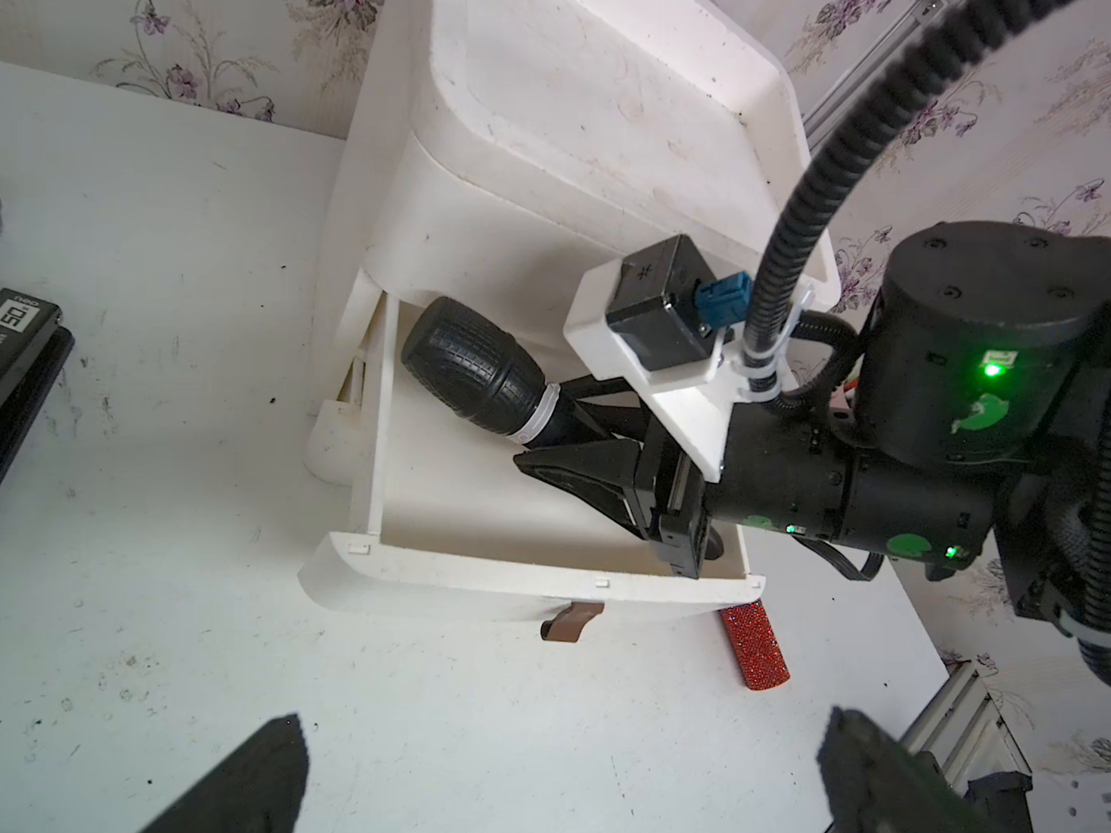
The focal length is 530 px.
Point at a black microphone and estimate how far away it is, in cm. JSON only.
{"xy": [477, 372], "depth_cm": 24.2}
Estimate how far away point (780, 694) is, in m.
0.518
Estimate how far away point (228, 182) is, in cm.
42.0
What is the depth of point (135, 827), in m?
0.251
